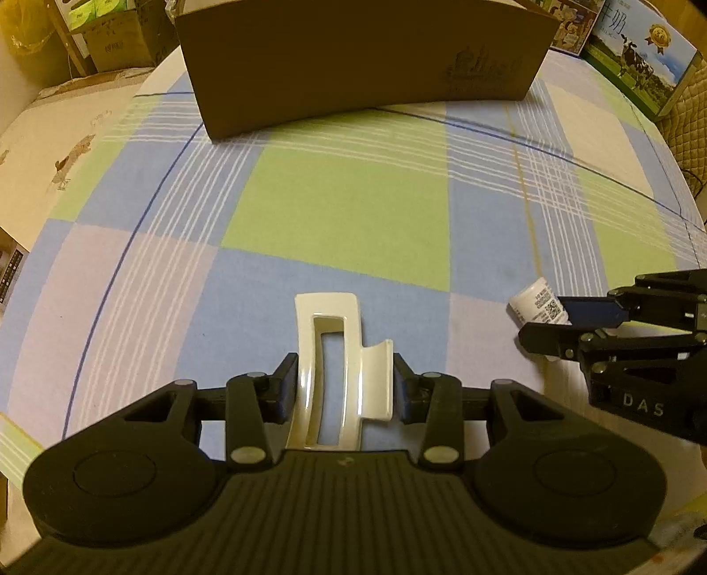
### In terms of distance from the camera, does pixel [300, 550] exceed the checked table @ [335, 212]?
no

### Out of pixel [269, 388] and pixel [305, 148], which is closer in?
pixel [269, 388]

